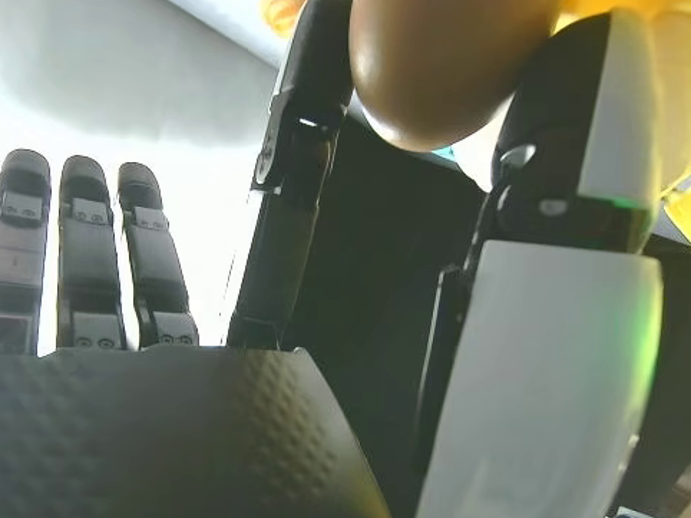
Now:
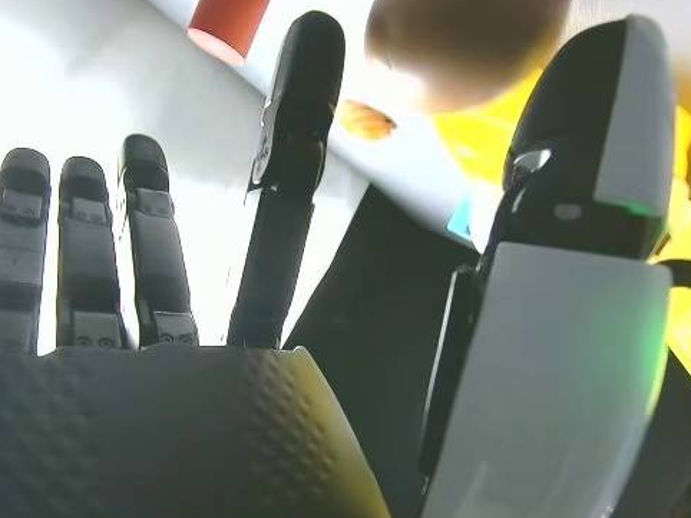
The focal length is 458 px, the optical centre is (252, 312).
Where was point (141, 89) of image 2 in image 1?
[34, 40]
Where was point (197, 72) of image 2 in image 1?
[102, 8]
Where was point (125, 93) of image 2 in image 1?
[14, 48]
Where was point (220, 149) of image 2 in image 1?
[146, 100]
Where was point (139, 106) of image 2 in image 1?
[36, 61]
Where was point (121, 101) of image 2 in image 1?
[10, 57]
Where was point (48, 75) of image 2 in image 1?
out of view
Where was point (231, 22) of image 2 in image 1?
out of view
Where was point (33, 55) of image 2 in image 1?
out of view
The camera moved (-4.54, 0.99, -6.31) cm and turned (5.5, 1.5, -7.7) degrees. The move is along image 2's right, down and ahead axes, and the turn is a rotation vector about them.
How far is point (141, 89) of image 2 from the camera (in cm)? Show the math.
Same point in image 1: (34, 40)
Lens distortion: too large to triangulate
Estimated depth ≈ 41.7 cm
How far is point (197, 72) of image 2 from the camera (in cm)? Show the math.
Same point in image 1: (102, 8)
Lens distortion: too large to triangulate
Estimated depth ≈ 44.8 cm
